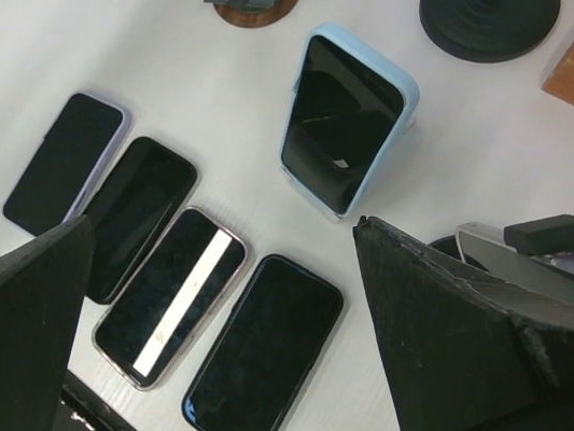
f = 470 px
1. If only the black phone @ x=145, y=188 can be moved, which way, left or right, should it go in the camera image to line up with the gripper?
right
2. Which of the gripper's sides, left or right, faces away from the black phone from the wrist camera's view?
right
